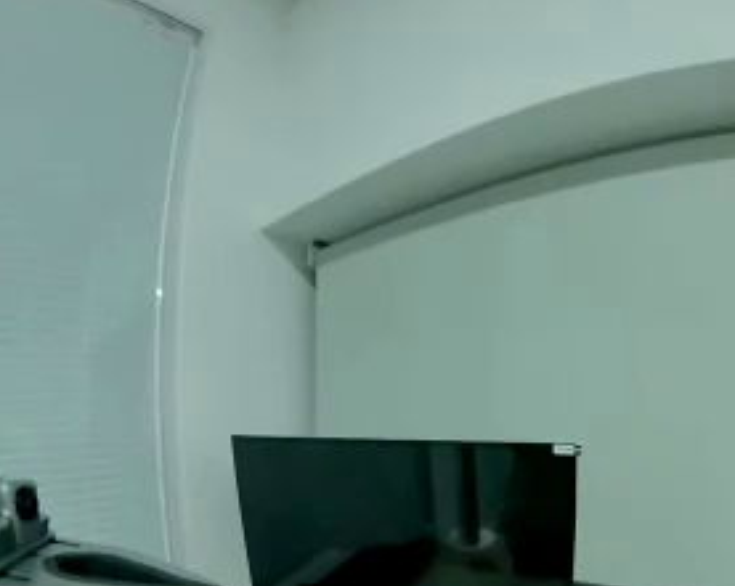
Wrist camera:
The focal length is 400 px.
Tell me how far it is between the spot at x=545, y=356 and the spot at x=340, y=205. In centimeters, please.
I'd say 62.7 centimetres.

Estimate the camera's range to the spot at x=510, y=54. In centimeters, please.
78.5 centimetres from the camera.

Calculate the distance from the spot at x=601, y=234 to the spot at x=463, y=574. In centimeters, please.
Close to 65.7 centimetres.

What distance is the spot at x=463, y=574 from the camera at in centimeters?
Close to 42.6 centimetres.

Which one is more in the foreground, the spot at x=601, y=234 or the spot at x=340, y=510?
Going with the spot at x=340, y=510.

Find the depth of the spot at x=545, y=356. In centimeters, please.
74.1 centimetres from the camera.

